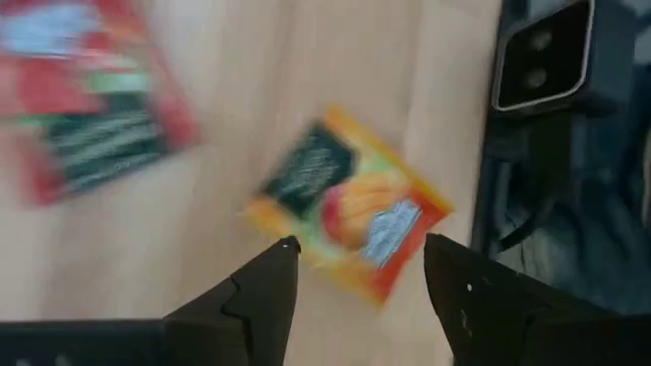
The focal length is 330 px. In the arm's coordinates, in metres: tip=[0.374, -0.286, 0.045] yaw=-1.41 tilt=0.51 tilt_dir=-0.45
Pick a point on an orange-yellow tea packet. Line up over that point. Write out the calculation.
Orange-yellow tea packet: at (350, 203)
Where the gripper would land: (327, 235)
Gap right in the picture ≈ 0.011 m
Gap up in the picture ≈ 0.013 m
Picture right, in the arm's axes = (cos(yaw), sin(yaw)) = (cos(-1.41), sin(-1.41)) = (0.160, -0.987)
Picture up, in the arm's axes = (-sin(yaw), cos(yaw)) = (0.987, 0.160)
Move = gap right × picture right + gap up × picture up = 0.011 × (0.160, -0.987) + 0.013 × (0.987, 0.160) = (0.015, -0.009) m
Goal = tip + move = (0.374, -0.286) + (0.015, -0.009) = (0.389, -0.295) m
Length of the move = √(0.015² + (-0.009)²) = 0.017 m
Lined up before moving (within 0.02 m)? 0.017 < 0.02, so yes
